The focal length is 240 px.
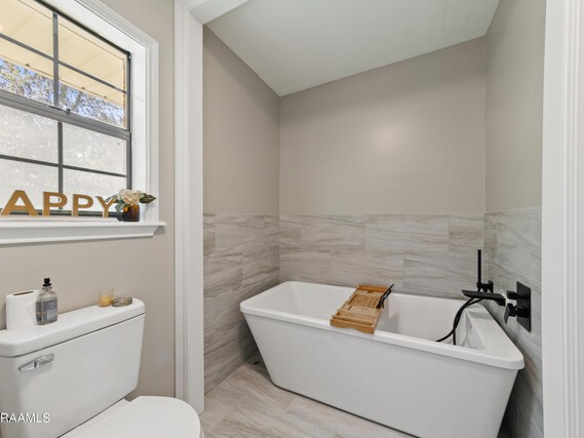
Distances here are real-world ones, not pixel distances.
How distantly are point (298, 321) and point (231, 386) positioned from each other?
0.82 metres

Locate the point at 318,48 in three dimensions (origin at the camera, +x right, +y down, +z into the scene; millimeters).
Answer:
(211, -1364, 1935)

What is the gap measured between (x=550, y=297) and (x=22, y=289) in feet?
5.83

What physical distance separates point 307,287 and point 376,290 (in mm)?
625

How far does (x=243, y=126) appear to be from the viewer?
6.89 ft

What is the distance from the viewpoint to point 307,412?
1.54 meters

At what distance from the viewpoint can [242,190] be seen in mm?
2078

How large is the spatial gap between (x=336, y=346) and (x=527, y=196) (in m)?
1.24

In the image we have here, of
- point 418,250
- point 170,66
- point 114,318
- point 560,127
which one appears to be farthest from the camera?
point 418,250

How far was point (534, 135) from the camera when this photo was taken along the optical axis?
108 cm

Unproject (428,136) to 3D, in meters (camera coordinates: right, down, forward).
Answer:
(1.12, -0.68, 2.02)

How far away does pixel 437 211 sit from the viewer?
200 cm

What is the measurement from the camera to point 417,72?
80.7 inches

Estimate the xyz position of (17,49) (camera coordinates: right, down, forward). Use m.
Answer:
(-1.17, -0.72, 1.00)

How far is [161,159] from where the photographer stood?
1362mm

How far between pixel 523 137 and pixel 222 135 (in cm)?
182

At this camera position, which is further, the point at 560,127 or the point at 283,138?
the point at 283,138

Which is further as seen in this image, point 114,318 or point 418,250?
point 418,250

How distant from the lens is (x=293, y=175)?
2579mm

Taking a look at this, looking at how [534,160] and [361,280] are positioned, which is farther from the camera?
[361,280]

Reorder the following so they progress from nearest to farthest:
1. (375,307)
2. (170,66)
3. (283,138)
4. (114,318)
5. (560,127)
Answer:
(560,127) → (114,318) → (170,66) → (375,307) → (283,138)

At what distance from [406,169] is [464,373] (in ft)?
4.90

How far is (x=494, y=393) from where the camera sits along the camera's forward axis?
1.15 meters
